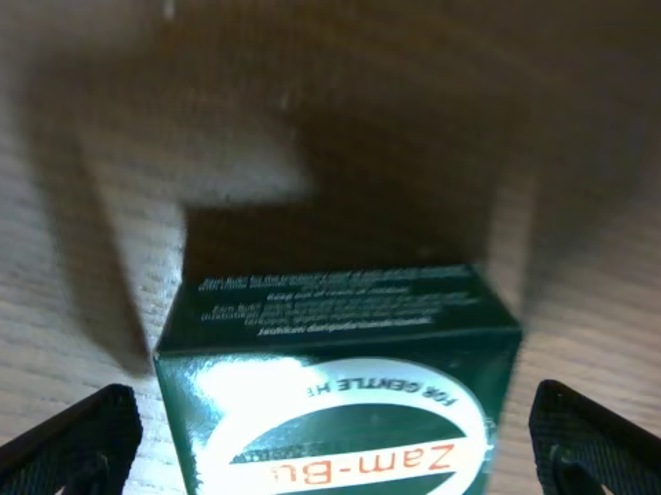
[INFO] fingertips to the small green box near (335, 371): 2.4 cm
